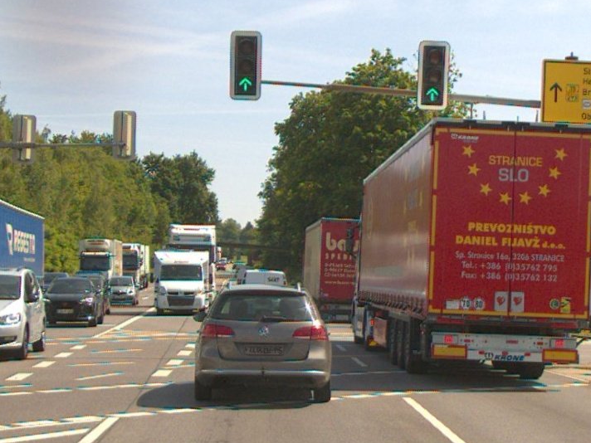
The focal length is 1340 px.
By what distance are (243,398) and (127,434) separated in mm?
4390

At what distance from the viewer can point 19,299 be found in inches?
1009

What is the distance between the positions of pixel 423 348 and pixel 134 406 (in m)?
7.79

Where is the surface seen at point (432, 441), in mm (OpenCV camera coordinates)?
(1328, 2051, 12986)

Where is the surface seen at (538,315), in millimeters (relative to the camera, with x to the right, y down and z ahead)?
(3717, 1378, 20434)

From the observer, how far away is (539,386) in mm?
21224

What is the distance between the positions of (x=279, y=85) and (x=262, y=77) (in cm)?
43

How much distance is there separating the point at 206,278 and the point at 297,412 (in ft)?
134

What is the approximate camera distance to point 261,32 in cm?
2813

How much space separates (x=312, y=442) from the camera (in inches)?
502

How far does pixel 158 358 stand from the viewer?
25.9 meters

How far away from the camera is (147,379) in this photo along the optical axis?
67.3 ft

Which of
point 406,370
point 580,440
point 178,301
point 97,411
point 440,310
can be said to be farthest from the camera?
point 178,301

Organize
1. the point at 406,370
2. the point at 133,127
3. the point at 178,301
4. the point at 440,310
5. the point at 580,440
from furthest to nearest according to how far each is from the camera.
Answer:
the point at 178,301
the point at 133,127
the point at 406,370
the point at 440,310
the point at 580,440

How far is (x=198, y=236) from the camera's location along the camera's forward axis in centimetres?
6828

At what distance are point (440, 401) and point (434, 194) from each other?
12.7 feet

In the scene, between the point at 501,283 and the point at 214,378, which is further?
the point at 501,283

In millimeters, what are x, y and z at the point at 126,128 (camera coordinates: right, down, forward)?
(-4794, -2521, 38230)

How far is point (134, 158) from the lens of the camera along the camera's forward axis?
126 feet

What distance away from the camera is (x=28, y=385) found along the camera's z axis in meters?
19.5

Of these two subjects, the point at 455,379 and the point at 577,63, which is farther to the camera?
the point at 577,63

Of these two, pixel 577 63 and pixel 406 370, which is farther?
pixel 577 63

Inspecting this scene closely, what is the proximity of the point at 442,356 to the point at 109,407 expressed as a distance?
6388mm
